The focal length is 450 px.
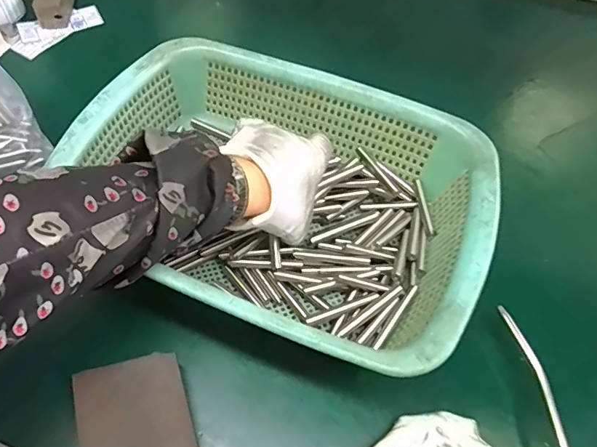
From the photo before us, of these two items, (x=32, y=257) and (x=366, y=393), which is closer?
(x=32, y=257)

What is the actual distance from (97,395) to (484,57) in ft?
2.368

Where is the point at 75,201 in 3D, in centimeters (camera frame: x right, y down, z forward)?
(-10.9, -1.1, 20.9)

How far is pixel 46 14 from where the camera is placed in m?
0.505

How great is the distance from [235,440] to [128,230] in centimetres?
16.1

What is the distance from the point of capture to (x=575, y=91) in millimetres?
708

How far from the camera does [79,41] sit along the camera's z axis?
1.716 feet

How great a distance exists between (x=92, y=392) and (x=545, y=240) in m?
0.654

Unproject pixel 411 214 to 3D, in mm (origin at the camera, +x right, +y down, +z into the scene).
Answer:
(91, -7, 394)

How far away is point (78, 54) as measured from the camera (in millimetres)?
524

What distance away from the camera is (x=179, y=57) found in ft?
1.283

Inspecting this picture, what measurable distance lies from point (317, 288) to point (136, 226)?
15.3cm

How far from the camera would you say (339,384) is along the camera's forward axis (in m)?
0.316

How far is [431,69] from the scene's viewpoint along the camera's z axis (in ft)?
2.504

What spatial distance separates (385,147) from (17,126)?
1.017 ft

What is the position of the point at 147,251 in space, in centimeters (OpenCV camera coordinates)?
(-8.6, 1.6, 24.7)

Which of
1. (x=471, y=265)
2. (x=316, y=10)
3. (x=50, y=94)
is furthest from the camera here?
(x=316, y=10)

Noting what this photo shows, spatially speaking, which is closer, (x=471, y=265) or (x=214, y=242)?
(x=471, y=265)

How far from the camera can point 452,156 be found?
37.9 cm

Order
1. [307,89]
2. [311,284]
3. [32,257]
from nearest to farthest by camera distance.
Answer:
[32,257] → [311,284] → [307,89]

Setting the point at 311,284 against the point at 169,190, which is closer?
the point at 169,190

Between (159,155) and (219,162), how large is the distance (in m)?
0.035

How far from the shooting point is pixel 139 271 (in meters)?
0.256
